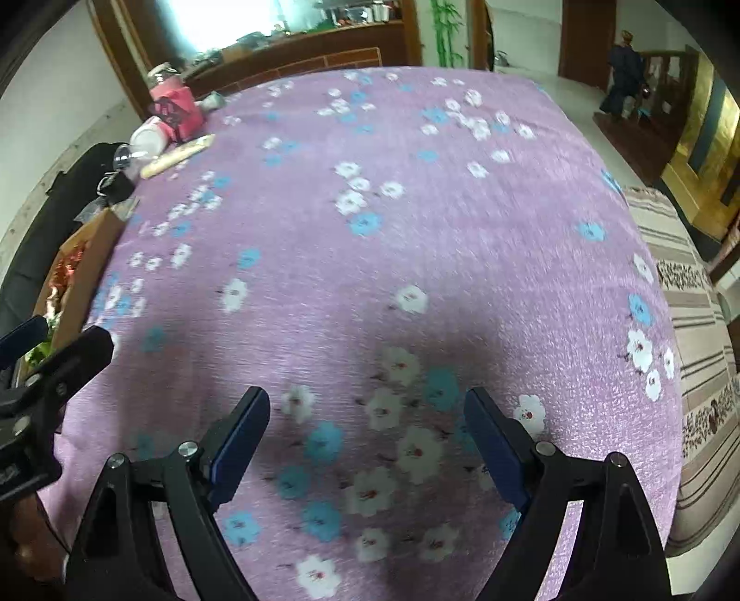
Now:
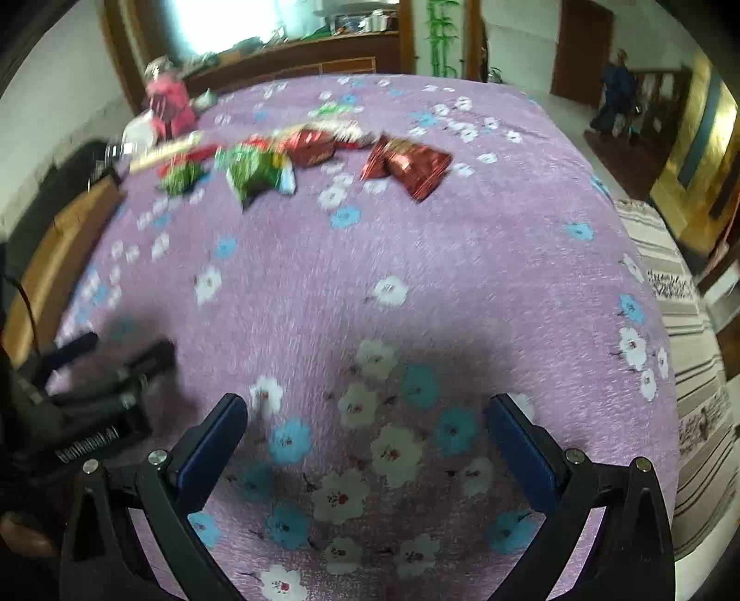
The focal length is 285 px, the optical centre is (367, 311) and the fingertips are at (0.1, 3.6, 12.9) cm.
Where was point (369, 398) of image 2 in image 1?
[394, 402]
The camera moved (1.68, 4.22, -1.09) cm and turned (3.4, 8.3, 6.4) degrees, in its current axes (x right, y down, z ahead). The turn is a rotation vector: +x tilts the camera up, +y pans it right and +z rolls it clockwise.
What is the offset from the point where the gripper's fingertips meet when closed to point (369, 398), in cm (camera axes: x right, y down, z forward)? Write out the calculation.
Match in image 1: (394, 402)
Lens distortion: too large to triangulate
Depth ≈ 12.8 cm
Right of the camera = (x - centre x) · depth / focal length = (369 - 367) · 12.8 / 285 = 0.1 cm
Down from the camera = (y - centre y) · depth / focal length = (398 - 311) · 12.8 / 285 = 3.9 cm
Offset = (right, down, depth) - fingertips = (0.1, 3.9, 12.8) - (0.1, 3.6, 12.9) = (0.0, 0.3, -0.1) cm
Between the fingers? yes
